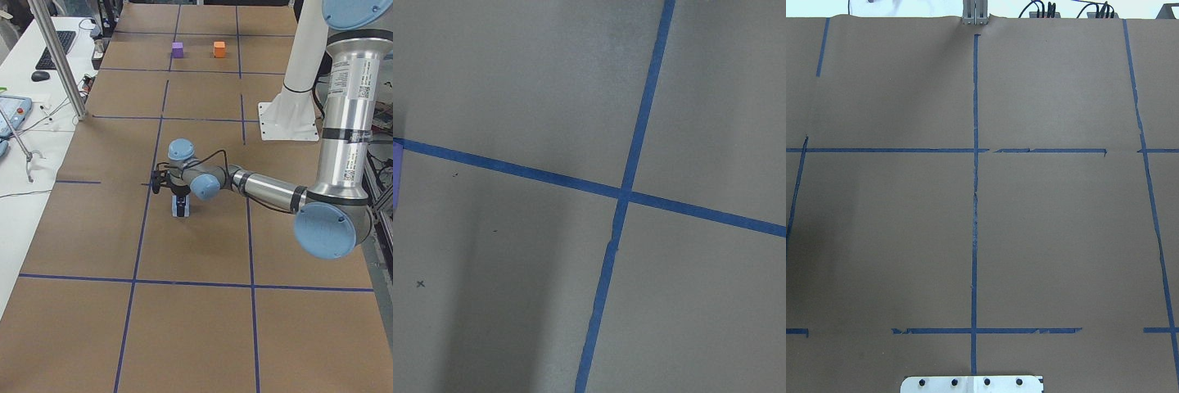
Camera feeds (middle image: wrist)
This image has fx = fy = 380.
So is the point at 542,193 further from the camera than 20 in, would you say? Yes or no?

No.

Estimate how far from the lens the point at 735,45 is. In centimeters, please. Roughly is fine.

It's about 36 cm away.

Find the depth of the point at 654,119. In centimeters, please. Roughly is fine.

It's roughly 36 cm from the lens.

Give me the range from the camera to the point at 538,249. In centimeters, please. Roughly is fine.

35 cm or so.

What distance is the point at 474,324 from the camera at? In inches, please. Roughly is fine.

14 in, roughly.

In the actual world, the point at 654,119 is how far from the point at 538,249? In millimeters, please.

The distance is about 162 mm.

